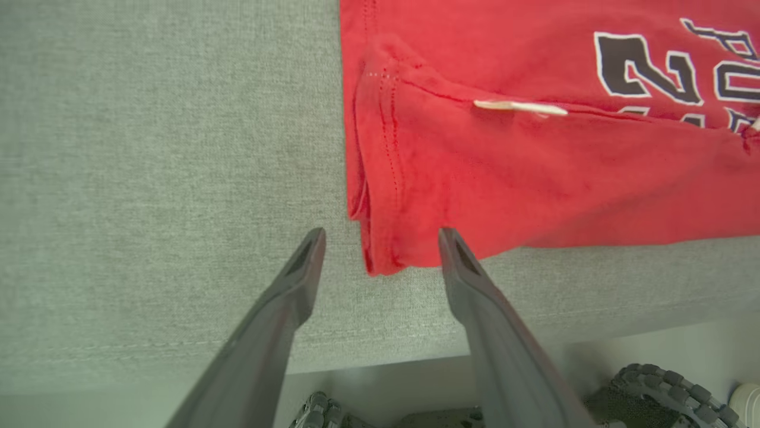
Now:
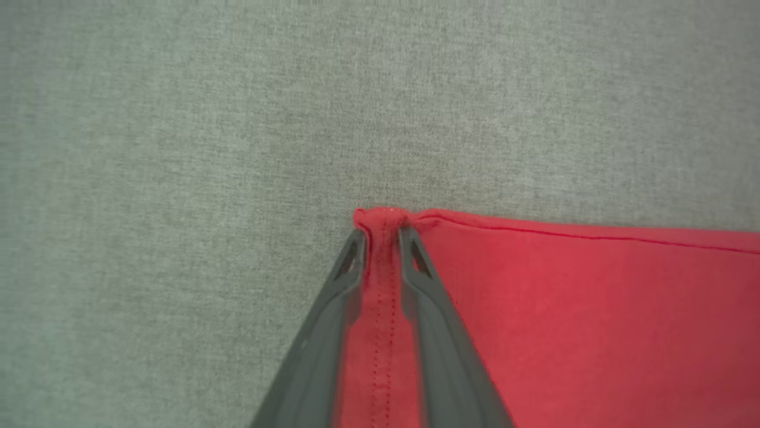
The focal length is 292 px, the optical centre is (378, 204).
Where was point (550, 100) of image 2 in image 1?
out of view
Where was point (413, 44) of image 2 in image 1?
out of view
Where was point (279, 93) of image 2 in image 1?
out of view
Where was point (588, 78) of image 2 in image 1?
out of view
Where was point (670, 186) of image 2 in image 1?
out of view
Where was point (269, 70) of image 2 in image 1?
out of view
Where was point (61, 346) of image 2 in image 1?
out of view
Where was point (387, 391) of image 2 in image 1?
out of view
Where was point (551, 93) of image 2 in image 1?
out of view
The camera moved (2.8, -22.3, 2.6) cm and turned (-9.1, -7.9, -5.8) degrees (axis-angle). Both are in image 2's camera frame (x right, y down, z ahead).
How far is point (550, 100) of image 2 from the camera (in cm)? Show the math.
In image 1: out of view, so can't triangulate
Estimated depth ≈ 10.4 cm
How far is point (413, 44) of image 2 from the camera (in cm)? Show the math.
In image 1: out of view, so can't triangulate
Estimated depth ≈ 10.6 cm
